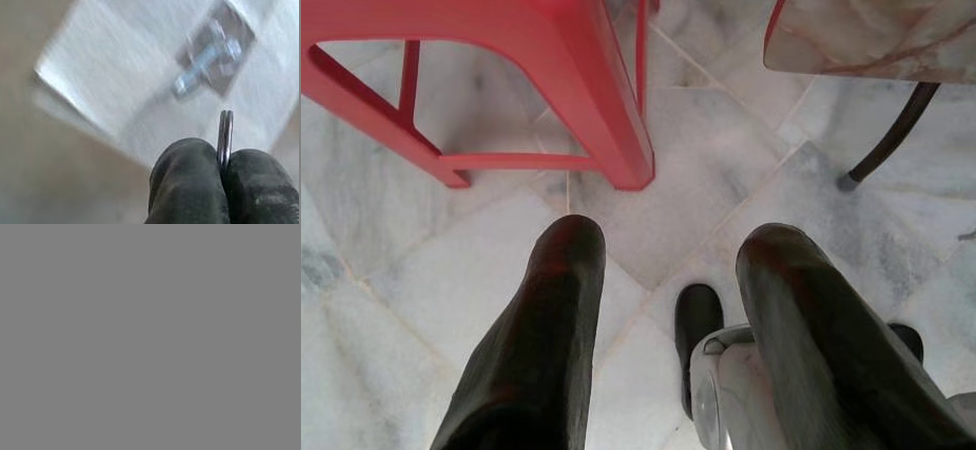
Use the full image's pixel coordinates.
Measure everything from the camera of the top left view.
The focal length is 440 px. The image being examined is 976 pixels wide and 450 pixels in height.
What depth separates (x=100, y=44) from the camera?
121 millimetres

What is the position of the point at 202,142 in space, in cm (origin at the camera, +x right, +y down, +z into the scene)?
(1.4, 0.8, 11.3)

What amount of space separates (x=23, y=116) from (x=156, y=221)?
0.064m

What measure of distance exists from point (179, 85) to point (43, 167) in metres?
0.047

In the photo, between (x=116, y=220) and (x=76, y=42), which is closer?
(x=76, y=42)

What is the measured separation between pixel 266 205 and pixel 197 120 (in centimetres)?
7.8

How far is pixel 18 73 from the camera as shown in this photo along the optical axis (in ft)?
0.371

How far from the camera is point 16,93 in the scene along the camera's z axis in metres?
0.115

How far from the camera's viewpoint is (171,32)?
0.423 ft

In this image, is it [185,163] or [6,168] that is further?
[6,168]

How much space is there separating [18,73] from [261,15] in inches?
3.06

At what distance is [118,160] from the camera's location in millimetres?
134

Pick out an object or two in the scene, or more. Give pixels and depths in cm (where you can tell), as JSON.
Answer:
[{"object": "thin key ring", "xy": [225, 131]}, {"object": "metal hook", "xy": [208, 62], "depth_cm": 13.8}]

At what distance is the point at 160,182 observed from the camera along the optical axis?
3.60 inches

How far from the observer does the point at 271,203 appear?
0.066m

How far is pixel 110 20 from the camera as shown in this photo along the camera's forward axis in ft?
0.394

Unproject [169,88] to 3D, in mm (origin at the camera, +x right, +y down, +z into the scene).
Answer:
(6, -7, 134)
